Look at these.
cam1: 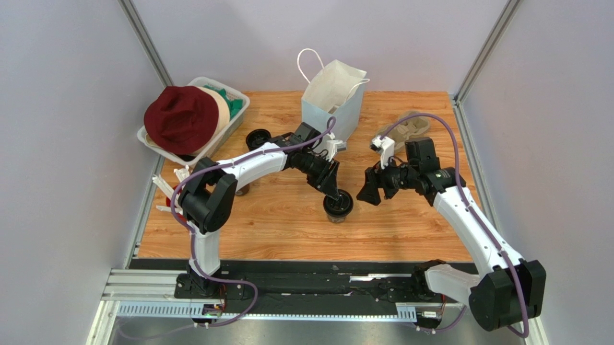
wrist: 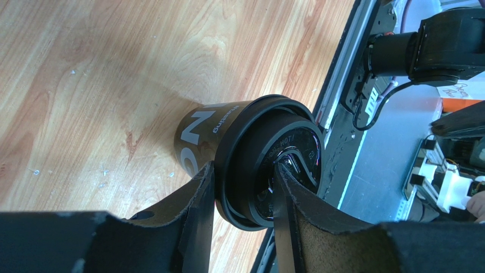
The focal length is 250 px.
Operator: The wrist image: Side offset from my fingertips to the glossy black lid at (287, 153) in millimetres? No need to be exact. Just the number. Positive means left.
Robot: -25
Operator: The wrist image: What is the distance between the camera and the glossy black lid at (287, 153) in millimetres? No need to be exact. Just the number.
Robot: 144
